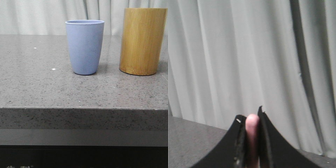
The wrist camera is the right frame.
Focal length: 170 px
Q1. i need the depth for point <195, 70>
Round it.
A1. around 0.87 m

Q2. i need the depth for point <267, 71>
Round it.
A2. around 0.65 m

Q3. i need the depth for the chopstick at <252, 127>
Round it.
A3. around 0.10 m

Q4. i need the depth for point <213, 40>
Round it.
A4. around 0.75 m

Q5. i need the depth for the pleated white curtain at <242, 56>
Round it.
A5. around 0.72 m

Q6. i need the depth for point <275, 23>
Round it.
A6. around 0.60 m

